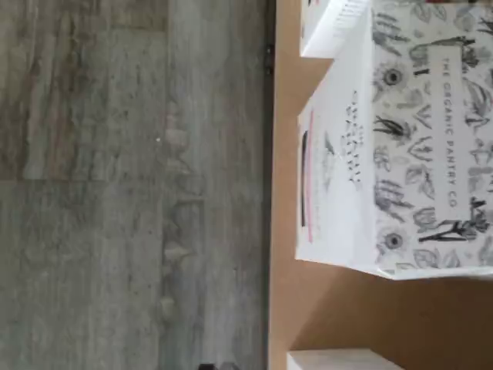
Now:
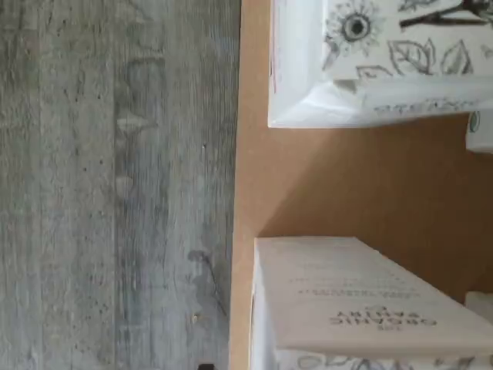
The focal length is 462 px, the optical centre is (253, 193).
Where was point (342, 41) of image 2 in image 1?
[386, 248]
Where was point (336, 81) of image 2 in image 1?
[383, 270]
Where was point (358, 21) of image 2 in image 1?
[395, 238]
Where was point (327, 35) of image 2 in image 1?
[377, 244]
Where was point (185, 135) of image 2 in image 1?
[219, 261]
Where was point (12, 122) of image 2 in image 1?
[77, 255]
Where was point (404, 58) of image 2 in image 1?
[422, 259]
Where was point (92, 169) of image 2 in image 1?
[142, 292]
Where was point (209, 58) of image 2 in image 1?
[239, 199]
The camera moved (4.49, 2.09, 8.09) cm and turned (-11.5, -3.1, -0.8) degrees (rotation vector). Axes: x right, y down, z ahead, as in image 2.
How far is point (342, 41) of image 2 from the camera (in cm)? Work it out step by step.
In image 1: (386, 248)
Lens distortion: small
Corrected for the turn = (386, 248) rotated by (11.5, 3.1, 0.8) degrees = (413, 157)
Shift in y = 157 - 41 = 116 px
Pixels from centre = 157 - 193 = -36 px
Depth = (focal length × move down - pixels from centre × move ahead) / shift = (462 × 2.09 - (-36) × 8.09) / 116 = (965.58 - (-291.24)) / 116 = 1256.82 / 116 = 10.8 cm
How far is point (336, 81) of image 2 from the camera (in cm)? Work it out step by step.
In image 1: (383, 270)
Lens distortion: small
Corrected for the turn = (383, 270) rotated by (11.5, 3.1, 0.8) degrees = (408, 179)
Shift in y = 179 - 81 = 98 px
Pixels from centre = 179 - 193 = -14 px
Depth = (focal length × move down - pixels from centre × move ahead) / shift = (462 × 2.09 - (-14) × 8.09) / 98 = (965.58 - (-113.26)) / 98 = 1078.84 / 98 = 11.0 cm
